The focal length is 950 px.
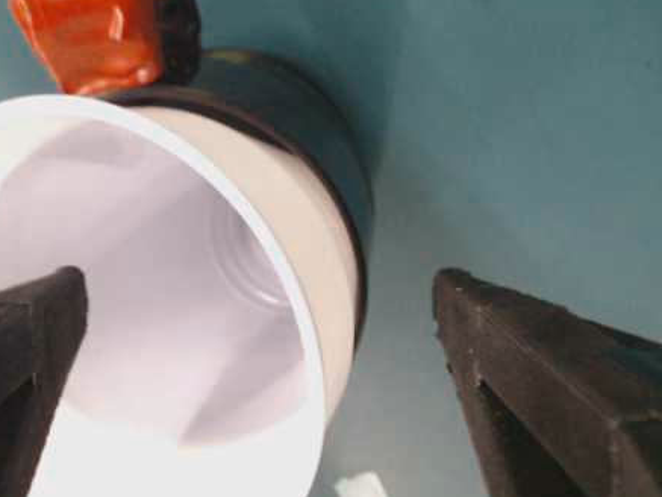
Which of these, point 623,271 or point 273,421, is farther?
point 623,271

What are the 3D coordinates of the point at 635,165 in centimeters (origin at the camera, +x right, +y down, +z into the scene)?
(7.1, -1.9, 22.4)

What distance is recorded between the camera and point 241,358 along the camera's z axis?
0.668 ft

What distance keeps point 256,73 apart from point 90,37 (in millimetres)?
49

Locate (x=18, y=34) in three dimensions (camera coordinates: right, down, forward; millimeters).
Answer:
(-74, -51, 224)

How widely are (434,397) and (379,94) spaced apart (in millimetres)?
80

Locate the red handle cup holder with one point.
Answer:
(290, 115)

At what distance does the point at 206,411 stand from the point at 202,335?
0.076ft

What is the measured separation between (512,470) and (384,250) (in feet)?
0.45

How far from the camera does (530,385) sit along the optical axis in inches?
3.44

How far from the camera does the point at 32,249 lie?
174 mm

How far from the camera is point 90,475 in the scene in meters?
0.17

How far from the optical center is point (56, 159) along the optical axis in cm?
17.0

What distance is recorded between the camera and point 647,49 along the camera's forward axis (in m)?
0.21

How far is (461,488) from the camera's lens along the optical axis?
0.839 feet

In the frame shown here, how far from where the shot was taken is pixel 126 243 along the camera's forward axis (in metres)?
0.20

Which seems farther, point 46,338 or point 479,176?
point 479,176

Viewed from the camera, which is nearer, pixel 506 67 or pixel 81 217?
pixel 81 217
